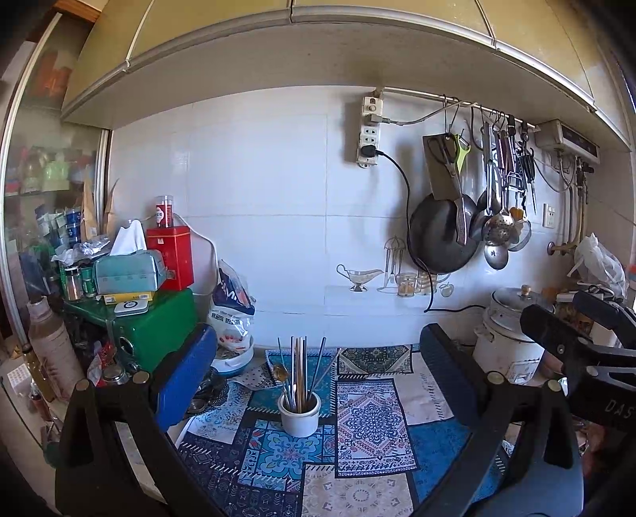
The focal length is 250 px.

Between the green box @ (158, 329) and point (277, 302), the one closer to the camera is the green box @ (158, 329).
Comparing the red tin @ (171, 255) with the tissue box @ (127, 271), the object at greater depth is the red tin.
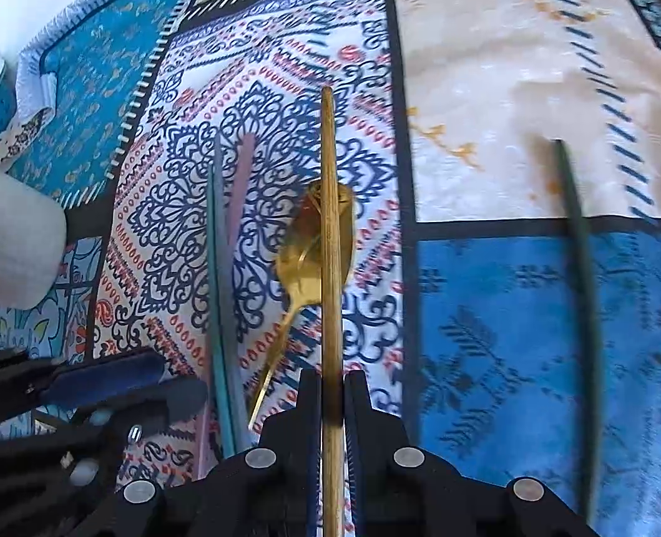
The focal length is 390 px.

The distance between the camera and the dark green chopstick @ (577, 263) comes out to 12.6 centimeters.
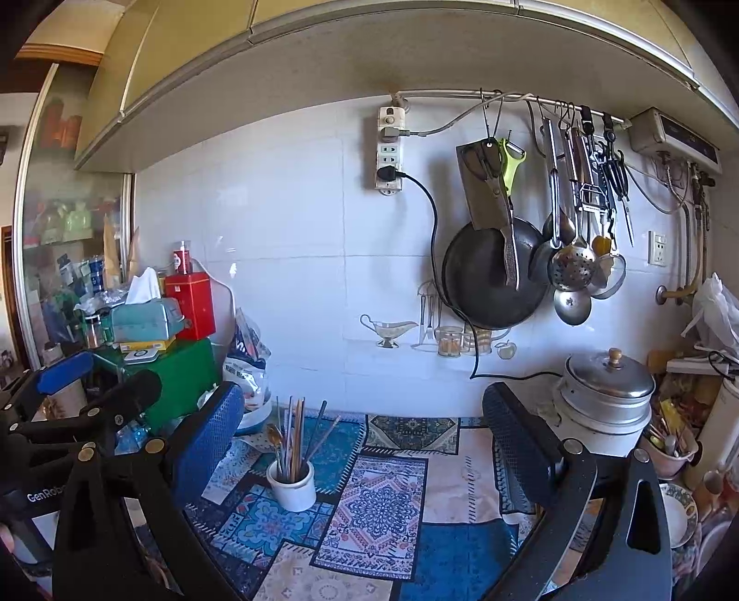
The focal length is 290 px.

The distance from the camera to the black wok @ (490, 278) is 50.8 centimeters.
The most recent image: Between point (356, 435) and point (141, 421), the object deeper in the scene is point (356, 435).
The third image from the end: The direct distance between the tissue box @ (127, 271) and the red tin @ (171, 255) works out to 15.3 centimeters.
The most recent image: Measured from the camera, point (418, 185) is 53.2 centimeters away.
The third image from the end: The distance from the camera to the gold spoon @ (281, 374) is 50.0 centimeters.
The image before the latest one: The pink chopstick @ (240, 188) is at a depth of 18.1 centimeters.
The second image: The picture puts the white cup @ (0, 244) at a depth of 16.7 centimeters.
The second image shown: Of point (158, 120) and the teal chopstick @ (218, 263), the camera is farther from point (158, 120).
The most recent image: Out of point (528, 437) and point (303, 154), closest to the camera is point (528, 437).
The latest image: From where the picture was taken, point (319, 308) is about 70.0 centimeters away.
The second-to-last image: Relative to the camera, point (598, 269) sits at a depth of 12.2 centimeters.
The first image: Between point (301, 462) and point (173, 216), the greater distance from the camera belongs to point (173, 216).
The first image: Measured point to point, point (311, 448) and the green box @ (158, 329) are 47.0 centimeters apart.
